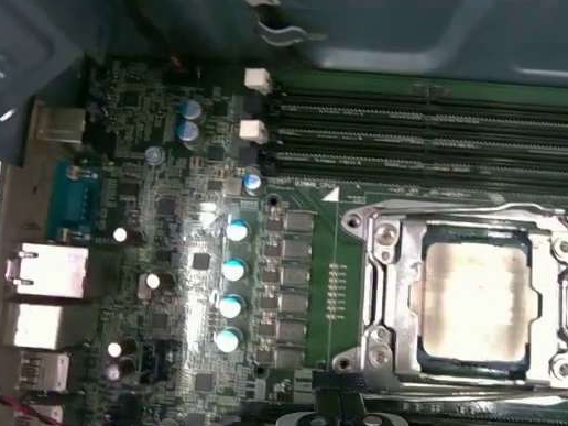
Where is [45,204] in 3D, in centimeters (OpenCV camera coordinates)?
(-8.8, -0.3, 16.7)

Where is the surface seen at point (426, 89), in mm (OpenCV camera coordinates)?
(59, -51, 178)

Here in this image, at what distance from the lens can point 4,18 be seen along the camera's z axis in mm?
112

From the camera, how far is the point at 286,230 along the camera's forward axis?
0.172 m

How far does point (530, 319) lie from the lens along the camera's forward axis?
0.521 feet

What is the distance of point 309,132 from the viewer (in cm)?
18.0

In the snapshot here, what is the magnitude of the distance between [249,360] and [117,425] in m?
0.051

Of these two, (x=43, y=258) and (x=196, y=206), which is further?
(x=196, y=206)

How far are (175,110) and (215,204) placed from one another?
43mm

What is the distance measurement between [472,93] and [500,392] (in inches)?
4.74

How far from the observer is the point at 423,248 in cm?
16.6

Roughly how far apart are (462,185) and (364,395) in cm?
9.1

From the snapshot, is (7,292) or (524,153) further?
(524,153)

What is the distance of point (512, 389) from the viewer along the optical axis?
158mm

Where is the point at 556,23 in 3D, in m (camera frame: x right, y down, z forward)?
(0.092, -0.064, 0.141)

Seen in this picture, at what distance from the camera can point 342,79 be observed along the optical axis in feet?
0.598

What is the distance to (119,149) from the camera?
0.184 m

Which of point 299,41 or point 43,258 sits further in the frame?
point 299,41

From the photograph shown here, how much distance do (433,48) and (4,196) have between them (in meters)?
0.162

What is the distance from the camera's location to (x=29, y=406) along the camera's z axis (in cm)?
15.5

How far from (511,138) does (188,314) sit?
149 mm
